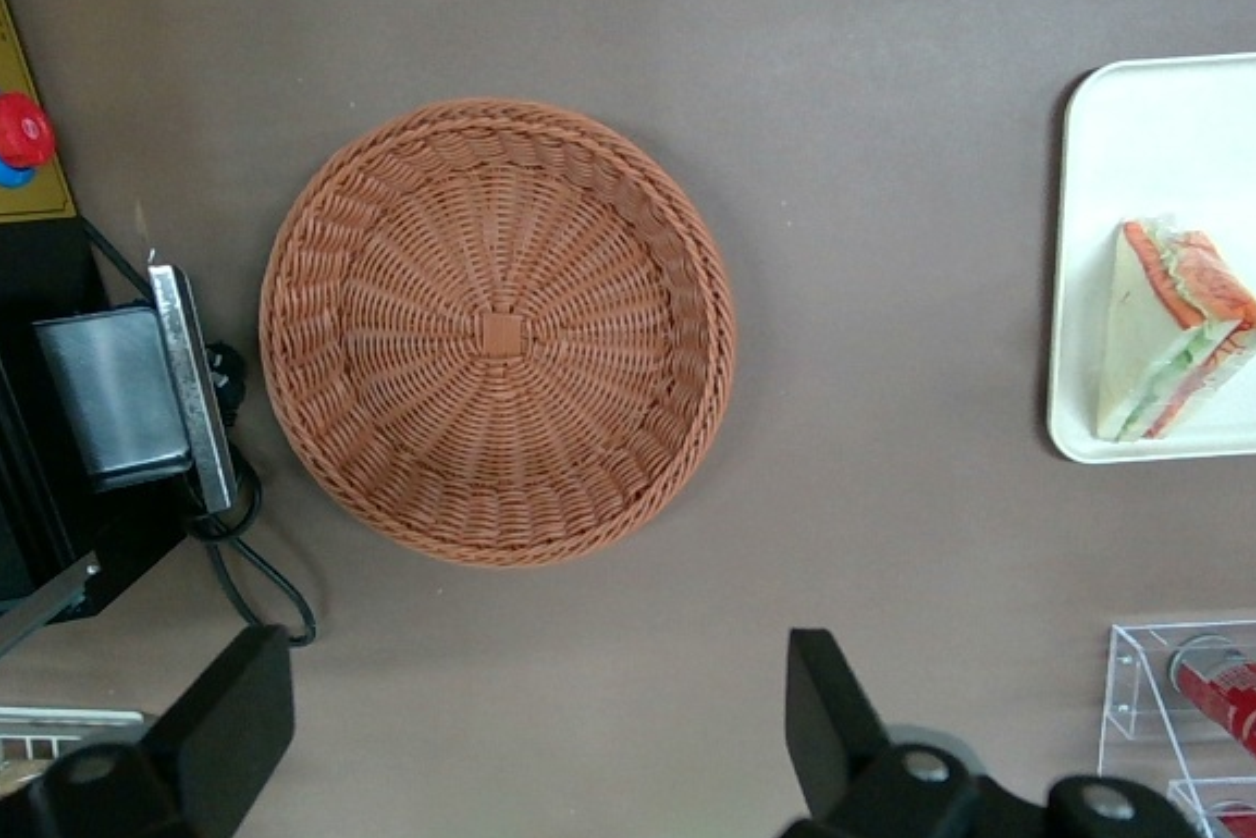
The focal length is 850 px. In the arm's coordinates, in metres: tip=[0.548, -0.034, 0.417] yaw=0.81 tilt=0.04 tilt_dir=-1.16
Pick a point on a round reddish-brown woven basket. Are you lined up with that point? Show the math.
Round reddish-brown woven basket: at (499, 307)
Where the gripper would land: (596, 326)
Gap right in the picture ≈ -0.063 m
Gap up in the picture ≈ 0.013 m
Picture right, in the arm's axes = (cos(yaw), sin(yaw)) = (cos(0.81), sin(0.81)) = (0.689, 0.724)
Picture up, in the arm's axes = (-sin(yaw), cos(yaw)) = (-0.724, 0.689)
Move = gap right × picture right + gap up × picture up = -0.063 × (0.689, 0.724) + 0.013 × (-0.724, 0.689) = (-0.053, -0.037) m
Target = tip + move = (0.548, -0.034) + (-0.053, -0.037) = (0.495, -0.071) m
Length of the move = √((-0.053)² + (-0.037)²) = 0.065 m
Lined up (within 0.02 m)? 0.065 ≥ 0.02, so no
